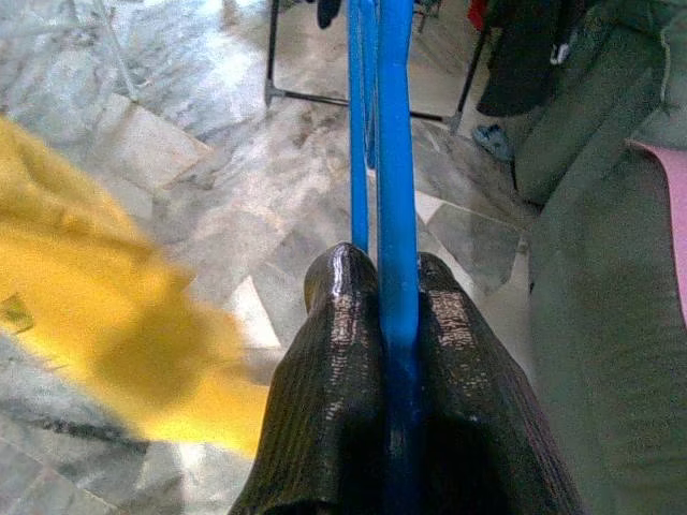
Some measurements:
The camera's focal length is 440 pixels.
Q: For this image, determine the depth of the spot at 677,245. Use meters. Return JSON.
A: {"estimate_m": 0.512}
Q: Pick the farther one: the spot at 200,85 or the spot at 587,359. Return JSON.
A: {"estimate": "spot at 200,85"}
Q: Who's farther from the camera here, the spot at 103,43 or the spot at 618,189? Return JSON.
A: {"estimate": "spot at 103,43"}
Q: What depth would a depth sensor at the camera report for the spot at 386,363, in meters? Return JSON.
A: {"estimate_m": 0.065}
Q: distance camera the spot at 448,200
Use meters. Return JSON.
A: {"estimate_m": 1.080}
Q: Find the distance between the spot at 103,43 and the spot at 677,245. Use meters. Return JSON.
A: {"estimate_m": 1.372}
